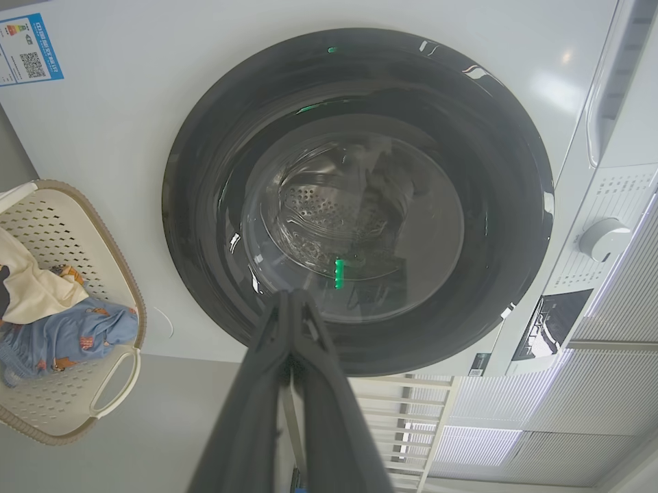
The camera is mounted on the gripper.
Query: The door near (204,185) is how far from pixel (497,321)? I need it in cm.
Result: 40.5
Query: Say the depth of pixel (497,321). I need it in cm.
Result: 45.4
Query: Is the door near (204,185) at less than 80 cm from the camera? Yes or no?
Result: yes
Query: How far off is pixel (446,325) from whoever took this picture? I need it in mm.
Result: 481
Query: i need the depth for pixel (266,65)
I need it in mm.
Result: 308
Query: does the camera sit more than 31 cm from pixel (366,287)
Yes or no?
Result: yes
